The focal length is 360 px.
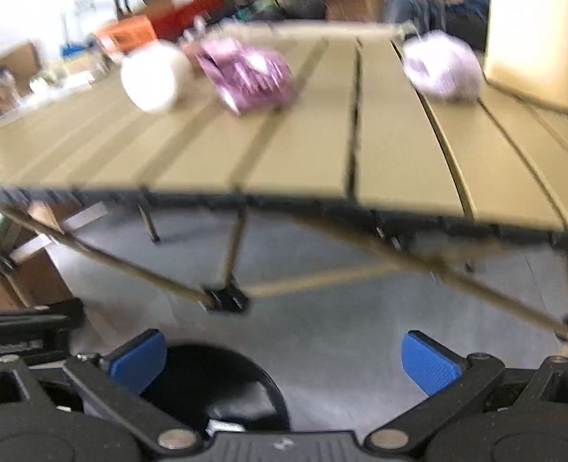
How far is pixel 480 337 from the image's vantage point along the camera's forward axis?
0.643 m

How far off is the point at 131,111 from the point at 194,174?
0.617 ft

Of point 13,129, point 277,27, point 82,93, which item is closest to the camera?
point 13,129

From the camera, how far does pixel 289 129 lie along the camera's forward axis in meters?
0.246

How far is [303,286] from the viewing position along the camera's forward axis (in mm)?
343

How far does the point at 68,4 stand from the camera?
43.07 inches

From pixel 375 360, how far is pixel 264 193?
558 mm

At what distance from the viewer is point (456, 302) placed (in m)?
0.724

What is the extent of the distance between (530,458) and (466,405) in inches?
0.90

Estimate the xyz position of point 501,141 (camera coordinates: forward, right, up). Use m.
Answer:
(0.223, 0.158, 0.066)

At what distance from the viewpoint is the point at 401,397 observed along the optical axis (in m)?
0.568

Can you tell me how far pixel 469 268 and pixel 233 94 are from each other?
736 millimetres

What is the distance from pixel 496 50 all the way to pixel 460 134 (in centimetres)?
20.7

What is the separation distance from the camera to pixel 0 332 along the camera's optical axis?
0.127 metres

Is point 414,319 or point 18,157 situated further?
point 414,319

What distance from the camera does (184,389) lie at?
432mm

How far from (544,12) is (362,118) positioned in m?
0.256

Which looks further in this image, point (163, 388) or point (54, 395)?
point (163, 388)

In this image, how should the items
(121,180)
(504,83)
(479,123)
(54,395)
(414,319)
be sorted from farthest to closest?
(414,319)
(504,83)
(479,123)
(121,180)
(54,395)

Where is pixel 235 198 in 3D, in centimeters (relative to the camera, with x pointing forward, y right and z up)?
(18.0, -2.5, 1.6)

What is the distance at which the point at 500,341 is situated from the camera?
2.056ft

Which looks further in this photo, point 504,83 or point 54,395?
point 504,83

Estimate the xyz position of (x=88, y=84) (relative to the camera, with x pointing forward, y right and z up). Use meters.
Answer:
(0.514, -0.331, 0.251)
